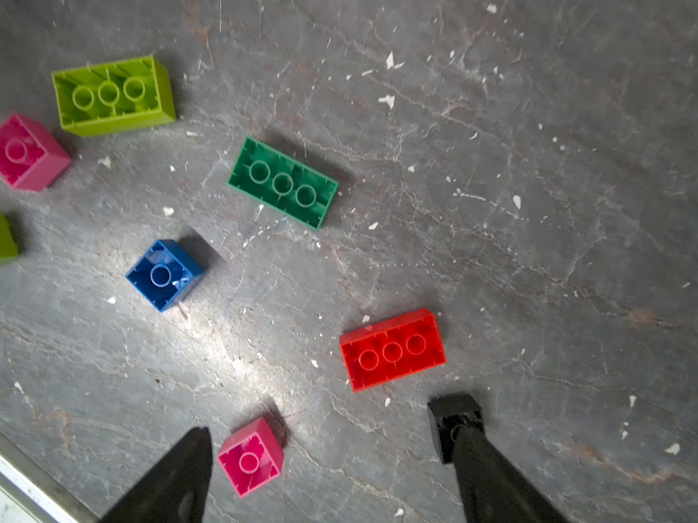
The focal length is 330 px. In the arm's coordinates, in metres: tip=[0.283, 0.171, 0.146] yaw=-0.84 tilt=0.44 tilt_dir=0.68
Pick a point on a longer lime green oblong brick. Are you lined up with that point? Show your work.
Longer lime green oblong brick: at (112, 97)
Spot straight below the gripper: (336, 328)
Error right in the image ≈ -0.144 m
Error up in the image ≈ 0.143 m
Image right, in the arm's axes = (cos(yaw), sin(yaw)) = (cos(-0.84), sin(-0.84)) = (0.667, -0.745)
Image up, in the arm's axes = (-sin(yaw), cos(yaw)) = (0.745, 0.667)
Move = error right · image right + error up · image up = -0.144 · (0.667, -0.745) + 0.143 · (0.745, 0.667) = (0.010, 0.203) m
New position = tip + move = (0.283, 0.171) + (0.010, 0.203) = (0.293, 0.374) m
Length of the move = √(0.010² + 0.203²) = 0.203 m
Lined up (within 0.02 m)? 0.203 ≥ 0.02, so no
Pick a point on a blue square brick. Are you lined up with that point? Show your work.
Blue square brick: at (164, 276)
Spot straight below the gripper: (336, 328)
Error right in the image ≈ -0.113 m
Error up in the image ≈ 0.036 m
Image right, in the arm's axes = (cos(yaw), sin(yaw)) = (cos(-0.84), sin(-0.84)) = (0.667, -0.745)
Image up, in the arm's axes = (-sin(yaw), cos(yaw)) = (0.745, 0.667)
Move = error right · image right + error up · image up = -0.113 · (0.667, -0.745) + 0.036 · (0.745, 0.667) = (-0.049, 0.108) m
New position = tip + move = (0.283, 0.171) + (-0.049, 0.108) = (0.234, 0.279) m
Length of the move = √((-0.049)² + 0.108²) = 0.119 m
Lined up (within 0.02 m)? 0.119 ≥ 0.02, so no
